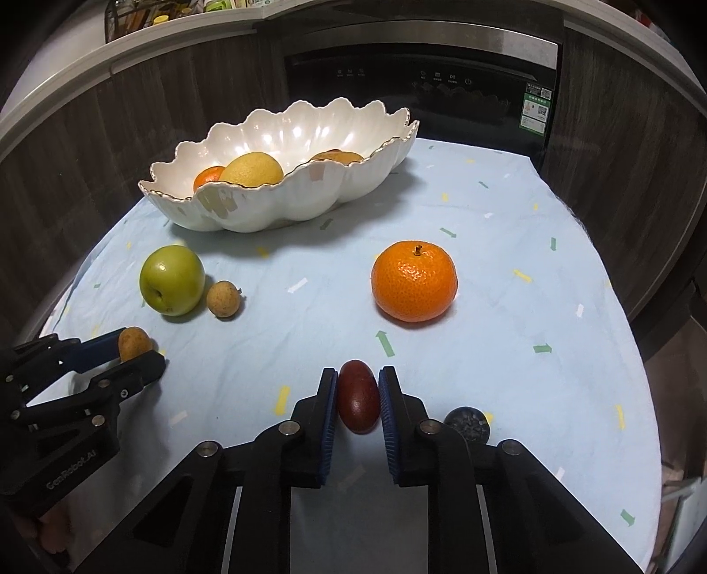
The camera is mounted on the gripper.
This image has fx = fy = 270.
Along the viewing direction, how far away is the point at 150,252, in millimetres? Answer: 210 millimetres.
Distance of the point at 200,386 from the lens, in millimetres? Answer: Looks like 127 millimetres.
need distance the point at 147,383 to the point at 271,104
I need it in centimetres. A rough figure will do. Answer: That's roughly 71 centimetres.
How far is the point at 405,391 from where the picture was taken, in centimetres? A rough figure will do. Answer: Looks like 12 centimetres.
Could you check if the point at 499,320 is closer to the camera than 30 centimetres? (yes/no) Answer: Yes.
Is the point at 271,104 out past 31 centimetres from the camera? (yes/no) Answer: Yes.
